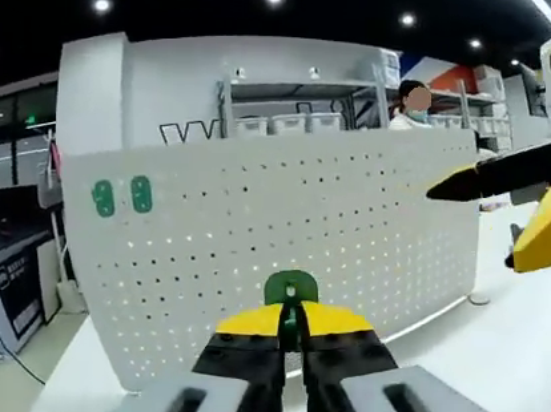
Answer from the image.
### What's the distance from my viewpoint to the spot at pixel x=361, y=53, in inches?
120.0 inches

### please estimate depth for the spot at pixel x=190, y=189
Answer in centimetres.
33.0 centimetres

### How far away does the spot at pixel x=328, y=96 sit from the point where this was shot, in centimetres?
279.6 centimetres

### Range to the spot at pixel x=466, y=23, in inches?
100.1 inches

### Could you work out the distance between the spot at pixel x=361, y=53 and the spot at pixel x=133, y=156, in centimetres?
353.4 centimetres

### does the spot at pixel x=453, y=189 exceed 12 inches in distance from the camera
no

